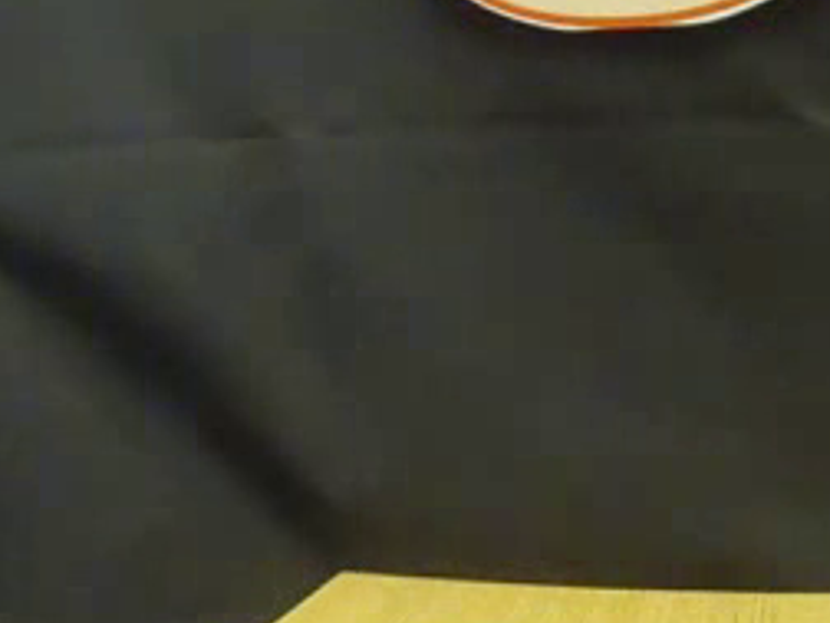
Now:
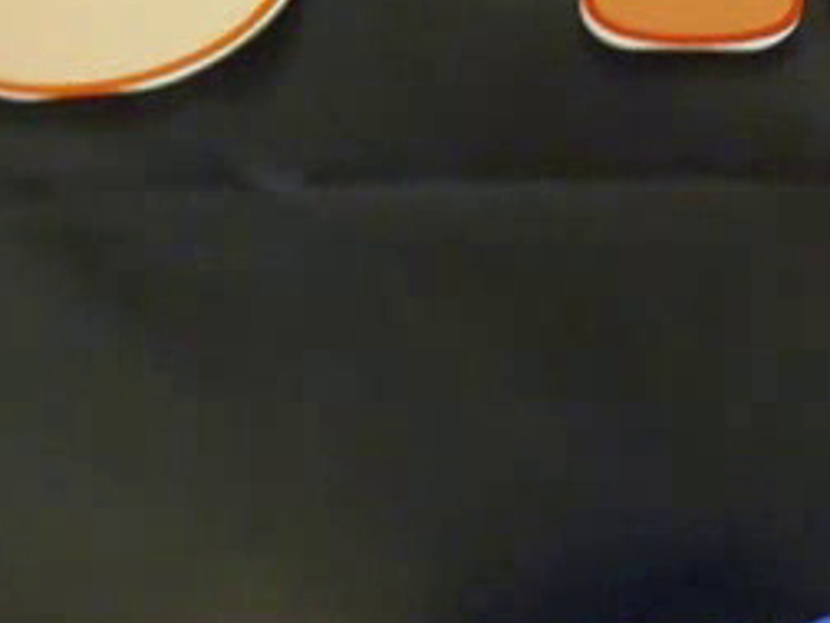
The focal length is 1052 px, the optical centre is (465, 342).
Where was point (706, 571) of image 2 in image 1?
out of view
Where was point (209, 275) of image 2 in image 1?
[759, 204]
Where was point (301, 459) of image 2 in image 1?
out of view
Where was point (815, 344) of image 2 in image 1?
out of view
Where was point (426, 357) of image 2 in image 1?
out of view
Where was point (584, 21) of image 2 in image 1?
out of view
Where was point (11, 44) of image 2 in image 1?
out of view
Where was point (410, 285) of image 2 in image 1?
out of view
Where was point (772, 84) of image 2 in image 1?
out of view
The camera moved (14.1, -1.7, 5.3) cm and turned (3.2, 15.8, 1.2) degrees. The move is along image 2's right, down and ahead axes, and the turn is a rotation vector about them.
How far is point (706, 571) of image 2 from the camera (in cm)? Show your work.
In image 1: out of view, so can't triangulate
Depth ≈ 57.8 cm
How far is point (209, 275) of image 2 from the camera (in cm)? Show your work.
In image 1: (759, 204)
Lens distortion: too large to triangulate
Depth ≈ 56.4 cm
